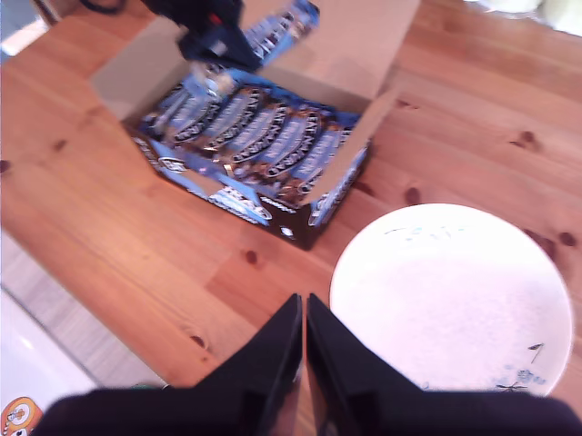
Q1. For this image, determine the depth of pixel (436, 244). Answer in cm. A rough figure will do. Use a full sentence.
A1. Along the camera's viewing axis, pixel (436, 244) is 40 centimeters out.

Q2. Straight-line distance, pixel (375, 99) to pixel (436, 244) (cm)? A rough figure will do. Tell me briefly.
A2. Straight-line distance, pixel (375, 99) to pixel (436, 244): 15 centimeters.

Q3. dist pixel (38, 244) to pixel (502, 156) (cm)? A rough figure will do. Use a full sentence.
A3. Measured point to point, pixel (38, 244) and pixel (502, 156) are 54 centimeters apart.

Q4. How far do you reckon pixel (300, 413) is from pixel (104, 312) (cm)? A rough figure will do. Use a full sentence.
A4. Between pixel (300, 413) and pixel (104, 312), the distance is 23 centimeters.

Q5. I'd like the distance from the camera to pixel (450, 34). Answer in cm. A rough figure will do. Use a full sentence.
A5. Pixel (450, 34) has a depth from the camera of 57 centimeters.

Q6. Estimate how far from the lens pixel (375, 99) is. Answer in cm. A rough figure will do. Use a full sentence.
A6. The z-distance from the camera to pixel (375, 99) is 40 centimeters.

Q7. How far is pixel (300, 413) from where the picture was taken (cm)? A rough figure will do. Use a full sentence.
A7. From where the picture was taken, pixel (300, 413) is about 35 centimeters away.

